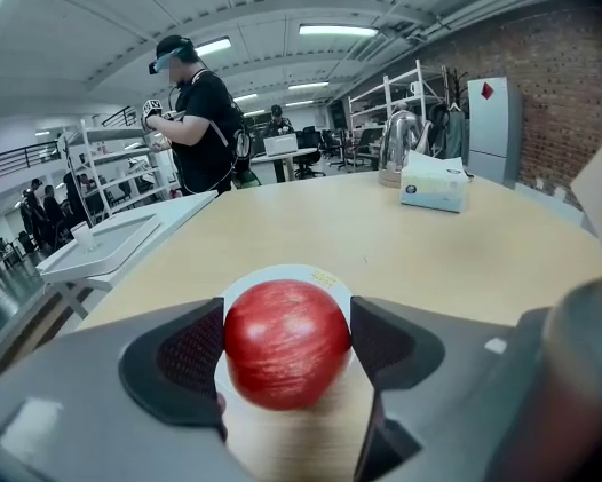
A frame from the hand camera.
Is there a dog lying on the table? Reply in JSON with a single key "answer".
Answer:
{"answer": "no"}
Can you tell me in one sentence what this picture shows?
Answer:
A gripper holds a shiny red apple above a white plate on a light wooden table, with people and shelves in the room behind.
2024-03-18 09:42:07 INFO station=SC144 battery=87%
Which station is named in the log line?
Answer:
The station in the log line is SC144.
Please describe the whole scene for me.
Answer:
In the foreground, two dark gripper jaws close around a red fruit over a white plate on a pale wooden tabletop. Farther back on the table are a shiny metal kettle and a tissue box, and a person in black wearing a headset stands to the left. The room beyond has white shelving, office chairs, a pale fridge, ceiling lights and a brick wall.
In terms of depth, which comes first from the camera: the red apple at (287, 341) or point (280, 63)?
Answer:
That's the red apple at (287, 341).
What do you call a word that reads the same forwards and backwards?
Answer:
A palindrome
